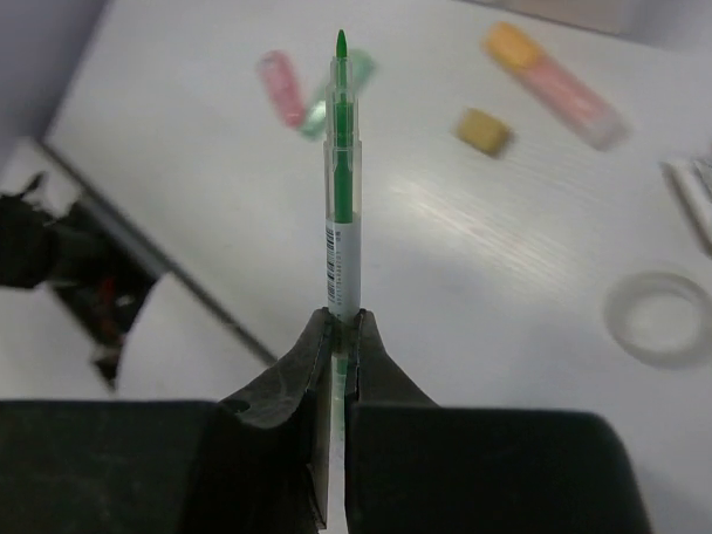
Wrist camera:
How far from the camera would you say point <691, 104> is? Round it.

27 centimetres

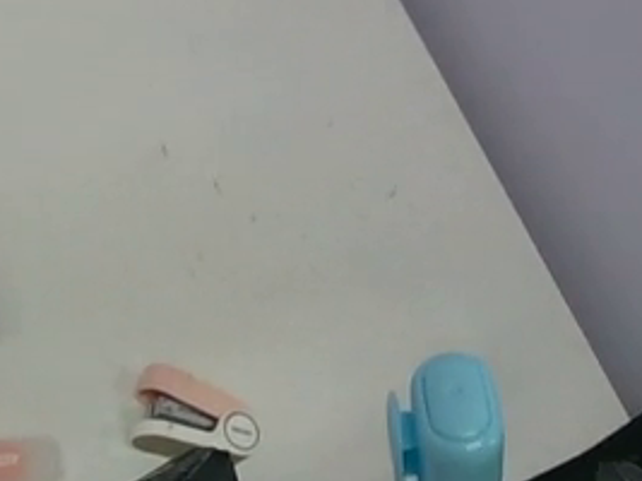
How far from the camera would you say point <342, 27> is? Round it.

74 centimetres

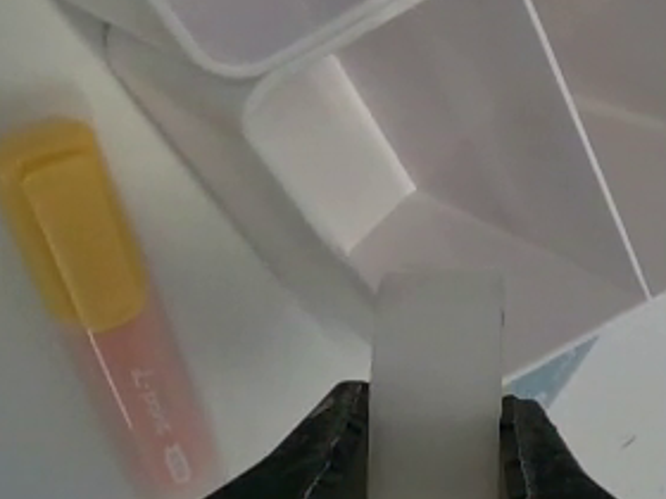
How far from the camera would you say point <15, 426> is? Round it.

23 centimetres

